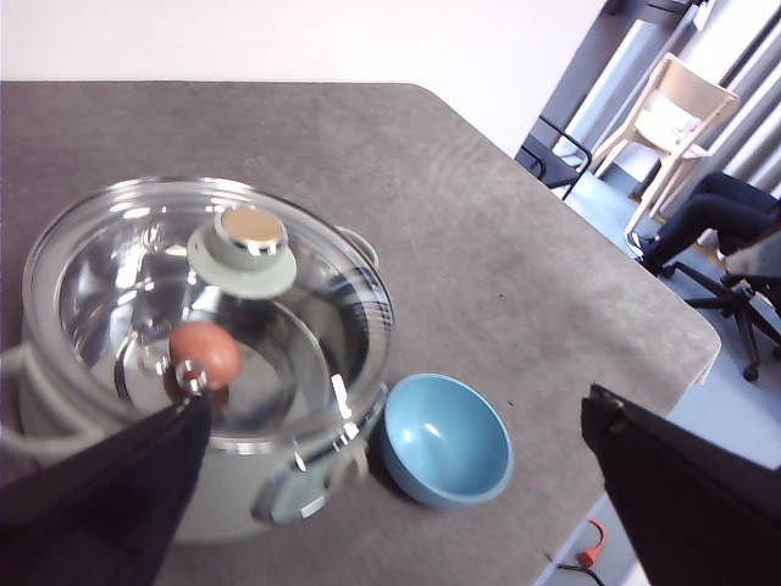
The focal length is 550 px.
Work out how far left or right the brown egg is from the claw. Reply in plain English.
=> My estimate is 140 millimetres to the left.
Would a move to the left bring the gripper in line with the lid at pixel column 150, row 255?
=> Yes.
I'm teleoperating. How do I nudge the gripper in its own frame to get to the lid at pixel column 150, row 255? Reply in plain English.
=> Move the gripper 188 millimetres to the left, 49 millimetres down and 290 millimetres forward.
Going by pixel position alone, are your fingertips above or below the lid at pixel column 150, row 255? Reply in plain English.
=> The fingertips appear below the lid at pixel column 150, row 255 in the image.
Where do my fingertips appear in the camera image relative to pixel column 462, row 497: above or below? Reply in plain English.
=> The fingertips appear above pixel column 462, row 497 in the camera image.
